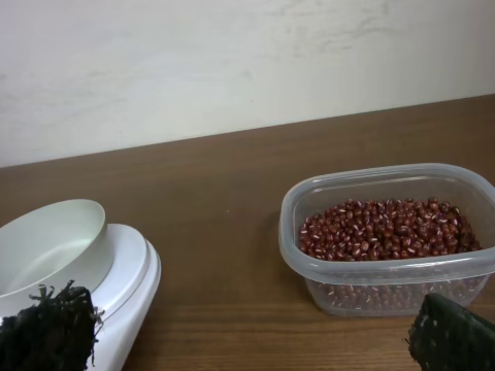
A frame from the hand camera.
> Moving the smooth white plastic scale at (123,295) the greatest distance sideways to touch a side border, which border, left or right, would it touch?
Right.
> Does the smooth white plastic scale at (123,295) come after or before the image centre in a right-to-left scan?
After.
